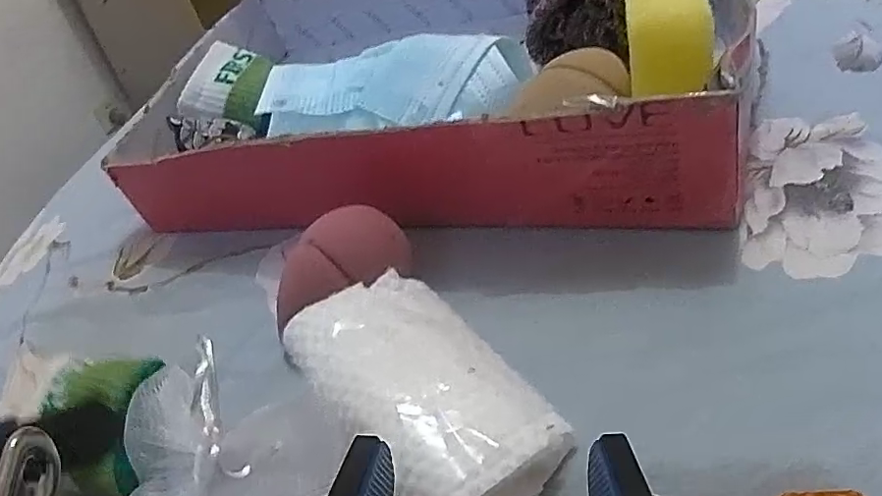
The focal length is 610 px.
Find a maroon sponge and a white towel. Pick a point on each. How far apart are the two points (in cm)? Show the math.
Maroon sponge: at (354, 242), depth ≈ 18.0 cm
White towel: at (403, 370), depth ≈ 15.2 cm
Difference in the image plane ≈ 4.0 cm
Depth difference = 18.0 − 15.2 = 2.8 cm
Distance = √(difference in the image plane² + depth difference²) = √(4.0² + 2.8²) = 4.9 cm
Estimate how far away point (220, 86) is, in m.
0.277
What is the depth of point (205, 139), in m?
0.250
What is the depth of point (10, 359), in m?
0.238
